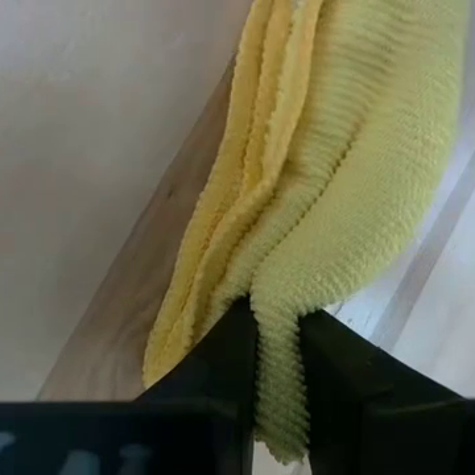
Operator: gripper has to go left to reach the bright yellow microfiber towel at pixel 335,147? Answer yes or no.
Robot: no
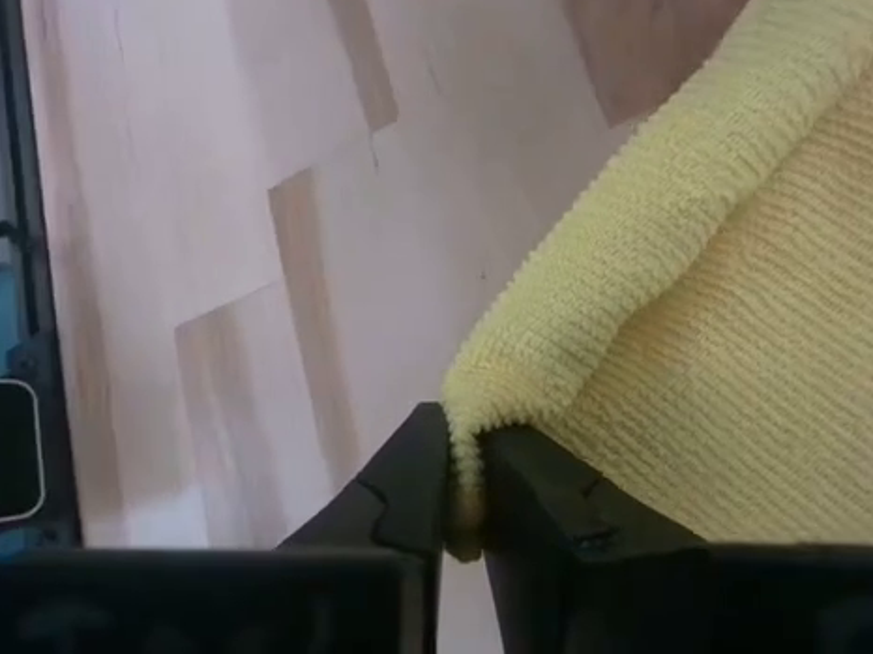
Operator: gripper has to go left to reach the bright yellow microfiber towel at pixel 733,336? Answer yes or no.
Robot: no
